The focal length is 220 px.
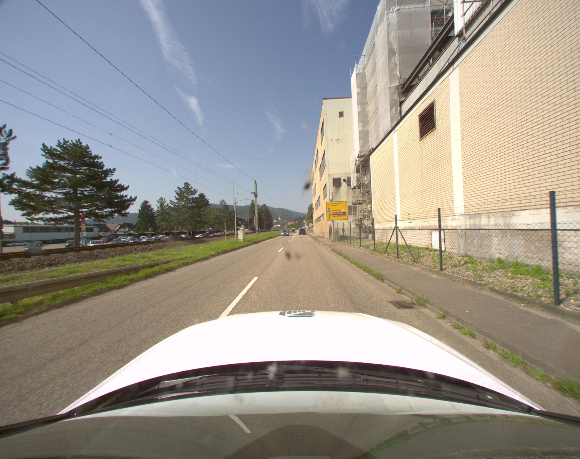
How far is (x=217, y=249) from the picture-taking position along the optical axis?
15.8m

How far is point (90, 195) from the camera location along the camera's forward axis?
28.5m

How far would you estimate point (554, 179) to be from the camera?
4952 mm

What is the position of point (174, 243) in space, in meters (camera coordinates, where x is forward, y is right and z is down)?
(17.00, -9.36, 1.14)

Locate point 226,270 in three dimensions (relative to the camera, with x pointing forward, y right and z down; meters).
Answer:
(8.69, -2.70, 1.66)

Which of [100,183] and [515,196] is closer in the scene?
[515,196]

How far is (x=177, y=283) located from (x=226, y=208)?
6688cm

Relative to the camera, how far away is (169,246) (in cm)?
1539

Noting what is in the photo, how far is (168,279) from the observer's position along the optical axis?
7317 millimetres

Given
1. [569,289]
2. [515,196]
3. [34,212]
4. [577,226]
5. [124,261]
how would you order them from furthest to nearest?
[34,212] > [124,261] > [515,196] > [577,226] > [569,289]

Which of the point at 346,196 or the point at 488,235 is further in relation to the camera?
the point at 346,196

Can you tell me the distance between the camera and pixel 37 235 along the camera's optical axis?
76562 millimetres

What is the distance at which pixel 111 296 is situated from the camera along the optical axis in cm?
550

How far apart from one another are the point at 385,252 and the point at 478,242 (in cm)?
389

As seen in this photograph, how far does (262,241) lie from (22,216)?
25262 mm

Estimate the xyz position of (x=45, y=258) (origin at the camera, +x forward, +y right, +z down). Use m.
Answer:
(8.44, -9.65, 1.18)

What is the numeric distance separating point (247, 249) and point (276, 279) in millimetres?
11974

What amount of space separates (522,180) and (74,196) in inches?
1440

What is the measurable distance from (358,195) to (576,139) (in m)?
23.9

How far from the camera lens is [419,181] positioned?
10570 millimetres

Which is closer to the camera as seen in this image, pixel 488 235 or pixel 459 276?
pixel 459 276

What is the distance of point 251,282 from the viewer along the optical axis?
21.5ft

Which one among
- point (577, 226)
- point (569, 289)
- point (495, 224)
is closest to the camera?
point (569, 289)
